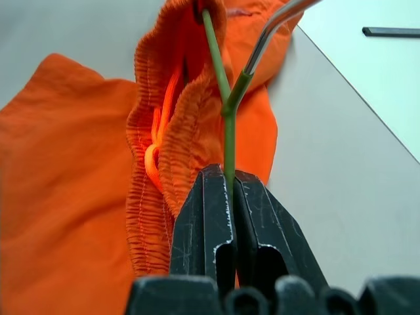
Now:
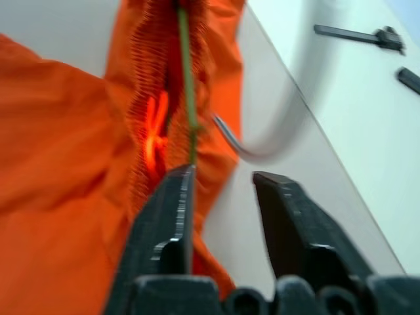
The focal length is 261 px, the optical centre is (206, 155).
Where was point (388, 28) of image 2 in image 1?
out of view
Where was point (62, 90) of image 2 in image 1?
[124, 105]
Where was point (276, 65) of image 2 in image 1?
[328, 69]
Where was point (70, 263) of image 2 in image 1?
hidden
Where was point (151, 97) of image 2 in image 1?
moved
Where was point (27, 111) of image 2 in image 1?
[94, 125]
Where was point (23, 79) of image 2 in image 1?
[90, 97]
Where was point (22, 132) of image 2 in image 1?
[90, 145]
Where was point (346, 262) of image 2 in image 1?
on the gripper
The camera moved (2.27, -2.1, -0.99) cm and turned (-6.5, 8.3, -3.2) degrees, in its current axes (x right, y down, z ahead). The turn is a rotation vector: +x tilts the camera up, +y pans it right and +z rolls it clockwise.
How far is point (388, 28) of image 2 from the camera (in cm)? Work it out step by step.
Match in image 1: out of view, so can't triangulate
Depth ≈ 47.9 cm
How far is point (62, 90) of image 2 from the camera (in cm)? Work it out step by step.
Match in image 1: (124, 105)
Lens distortion: small
Without the rotation = (124, 105) rotated by (6.5, -8.3, 3.2) degrees = (81, 63)
Disparity in y = 63 - 90 = -27 px
Pixels from centre = 63 - 155 = -92 px
Depth = (focal length * move down - pixels from centre * move ahead) / disparity = (261 * (-2.1) - (-92) * (-0.99)) / (-27) = (-548.1 - 91.08) / (-27) = -639.18 / (-27) = 23.7 cm
